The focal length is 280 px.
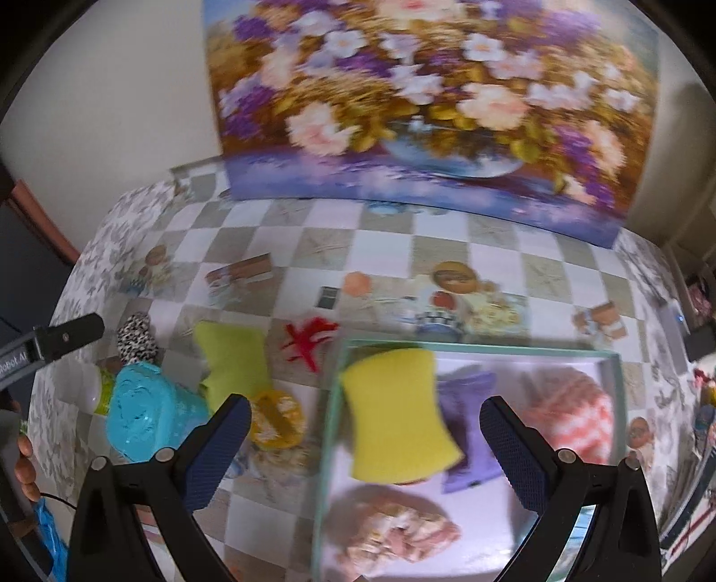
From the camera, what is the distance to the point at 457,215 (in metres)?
0.317

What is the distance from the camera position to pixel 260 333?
260mm

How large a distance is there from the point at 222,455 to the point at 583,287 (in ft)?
1.244

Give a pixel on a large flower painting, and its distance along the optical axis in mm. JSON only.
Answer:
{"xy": [425, 99], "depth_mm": 223}

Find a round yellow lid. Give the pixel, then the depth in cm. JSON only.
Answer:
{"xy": [275, 419], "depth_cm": 20.9}

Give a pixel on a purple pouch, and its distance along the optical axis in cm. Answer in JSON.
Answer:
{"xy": [470, 425], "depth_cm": 17.5}

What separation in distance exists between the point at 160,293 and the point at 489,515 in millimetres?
459

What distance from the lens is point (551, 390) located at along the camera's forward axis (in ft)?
0.704

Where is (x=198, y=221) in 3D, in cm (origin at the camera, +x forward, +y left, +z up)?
(35.8, 25.9, 14.7)

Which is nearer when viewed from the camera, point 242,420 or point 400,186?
point 242,420

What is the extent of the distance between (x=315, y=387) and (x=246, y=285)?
0.477 ft

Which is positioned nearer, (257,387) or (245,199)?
(257,387)

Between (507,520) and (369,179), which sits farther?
(369,179)

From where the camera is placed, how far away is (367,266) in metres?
0.291

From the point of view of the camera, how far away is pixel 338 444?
21.2 centimetres

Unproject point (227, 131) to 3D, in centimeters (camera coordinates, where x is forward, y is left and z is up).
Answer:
(27.8, 18.5, 25.0)

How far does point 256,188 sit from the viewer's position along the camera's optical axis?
1.133ft

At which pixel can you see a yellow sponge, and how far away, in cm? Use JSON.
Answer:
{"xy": [396, 428], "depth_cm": 17.5}

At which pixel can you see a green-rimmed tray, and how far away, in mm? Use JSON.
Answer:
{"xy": [475, 348], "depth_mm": 217}

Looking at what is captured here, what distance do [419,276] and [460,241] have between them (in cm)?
7.2

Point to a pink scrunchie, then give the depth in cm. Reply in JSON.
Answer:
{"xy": [394, 531], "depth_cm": 15.9}

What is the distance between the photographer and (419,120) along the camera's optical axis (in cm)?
24.4

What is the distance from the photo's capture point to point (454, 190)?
0.300 metres
